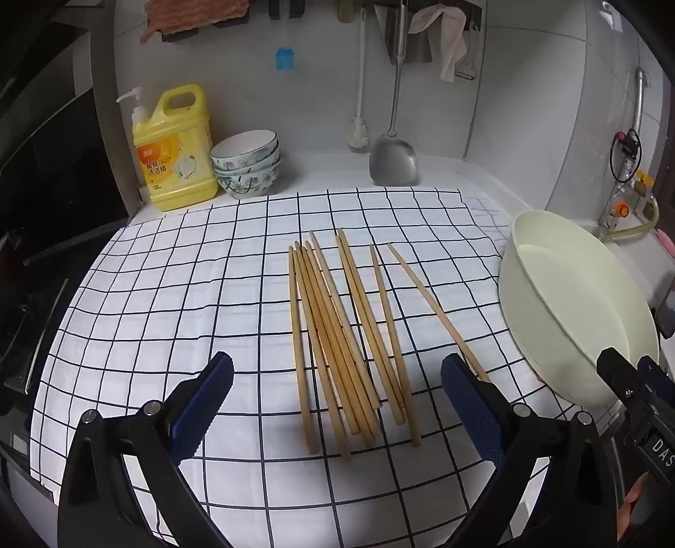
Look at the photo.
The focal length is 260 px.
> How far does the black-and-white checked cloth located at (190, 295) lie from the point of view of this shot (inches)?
10.2
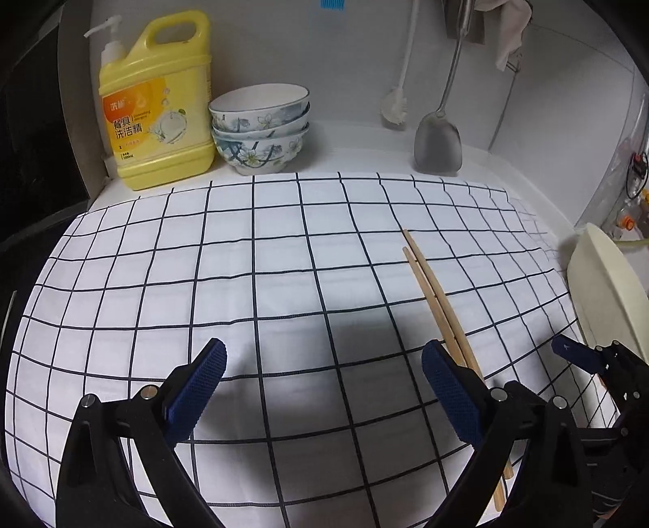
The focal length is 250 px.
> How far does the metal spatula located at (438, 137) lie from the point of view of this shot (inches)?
11.4
